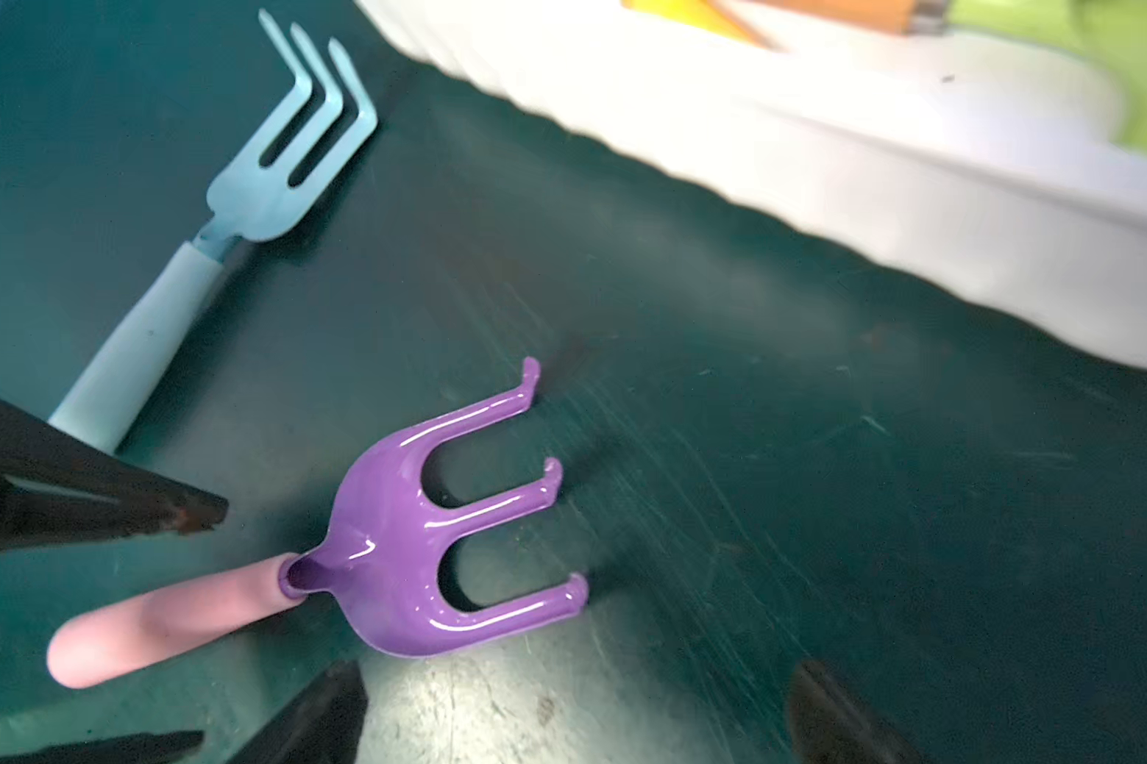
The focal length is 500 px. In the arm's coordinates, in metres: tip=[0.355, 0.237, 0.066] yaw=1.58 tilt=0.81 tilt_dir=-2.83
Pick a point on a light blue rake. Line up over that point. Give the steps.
Light blue rake: at (286, 169)
Where the gripper would land: (621, 667)
Offset right in the picture ≈ -0.154 m
Offset up in the picture ≈ 0.199 m
Picture right, in the arm's axes = (cos(yaw), sin(yaw)) = (cos(1.58), sin(1.58)) = (-0.009, 1.000)
Picture up, in the arm's axes = (-sin(yaw), cos(yaw)) = (-1.000, -0.009)
Move = offset right × picture right + offset up × picture up = -0.154 × (-0.009, 1.000) + 0.199 × (-1.000, -0.009) = (-0.198, -0.156) m
Target = tip + move = (0.355, 0.237) + (-0.198, -0.156) = (0.157, 0.081) m
Distance to move = √((-0.198)² + (-0.156)²) = 0.252 m
Lined up before moving (within 0.02 m)? 0.252 ≥ 0.02, so no
